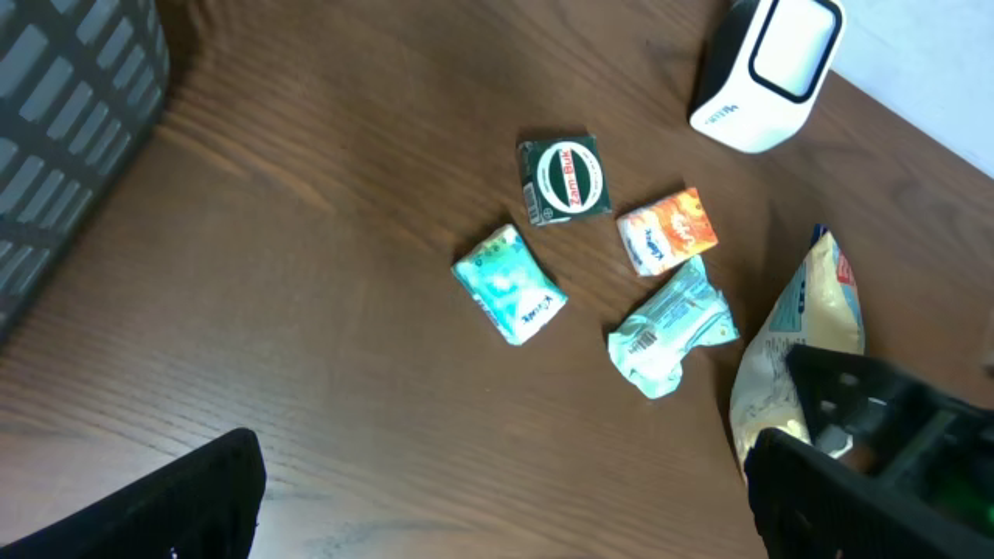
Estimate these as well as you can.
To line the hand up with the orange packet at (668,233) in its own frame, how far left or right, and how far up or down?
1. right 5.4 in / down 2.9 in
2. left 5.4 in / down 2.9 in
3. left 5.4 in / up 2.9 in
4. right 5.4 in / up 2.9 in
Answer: 1
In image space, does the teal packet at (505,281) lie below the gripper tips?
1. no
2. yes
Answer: 1
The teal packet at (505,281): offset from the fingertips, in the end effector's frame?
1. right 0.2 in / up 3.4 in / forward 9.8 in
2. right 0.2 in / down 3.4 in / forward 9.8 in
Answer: 2
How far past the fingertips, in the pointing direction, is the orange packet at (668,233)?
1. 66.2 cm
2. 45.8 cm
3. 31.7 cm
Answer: 3
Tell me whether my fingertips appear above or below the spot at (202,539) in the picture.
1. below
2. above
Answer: 2
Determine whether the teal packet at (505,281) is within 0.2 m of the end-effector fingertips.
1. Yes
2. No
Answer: 2
